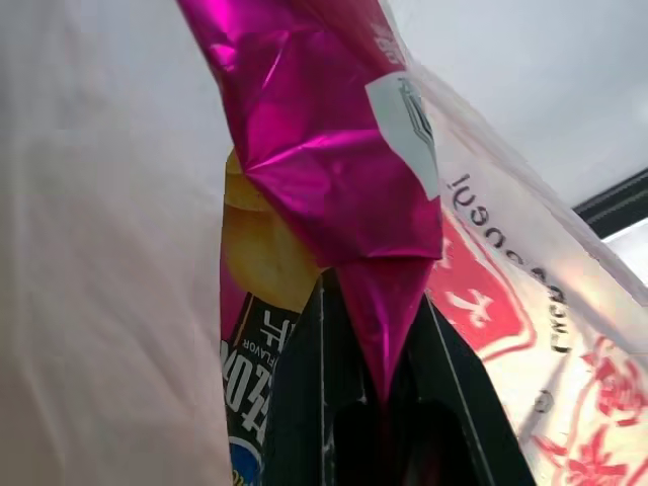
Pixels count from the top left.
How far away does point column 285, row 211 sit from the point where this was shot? about 3.0 inches
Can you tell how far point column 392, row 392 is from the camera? about 2.5 inches
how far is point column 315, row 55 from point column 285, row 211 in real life about 1.3 inches
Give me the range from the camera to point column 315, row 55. about 3.2 inches
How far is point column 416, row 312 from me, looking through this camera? about 2.7 inches
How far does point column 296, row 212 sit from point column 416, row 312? about 1.1 inches
